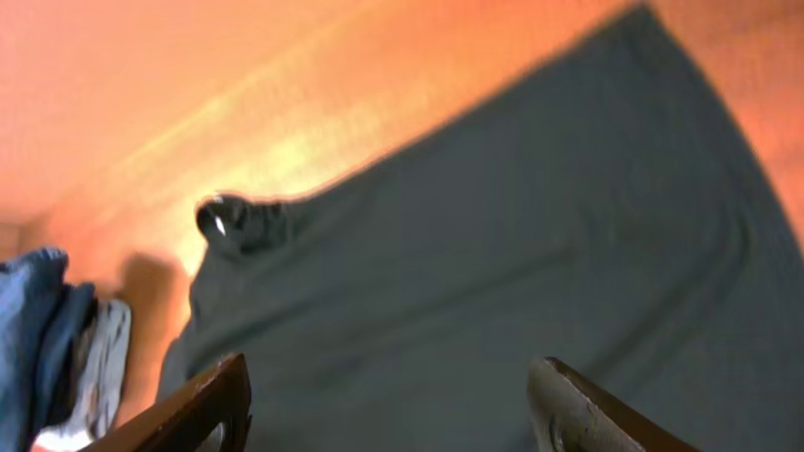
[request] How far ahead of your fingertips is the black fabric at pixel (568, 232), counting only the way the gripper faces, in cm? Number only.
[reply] 21.6
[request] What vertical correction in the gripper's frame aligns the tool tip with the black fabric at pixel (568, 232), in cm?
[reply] 6.7 down
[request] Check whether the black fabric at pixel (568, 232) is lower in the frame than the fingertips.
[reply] no
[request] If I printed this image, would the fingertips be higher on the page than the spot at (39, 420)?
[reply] yes
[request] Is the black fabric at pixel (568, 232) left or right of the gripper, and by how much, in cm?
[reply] 13.2 to the right
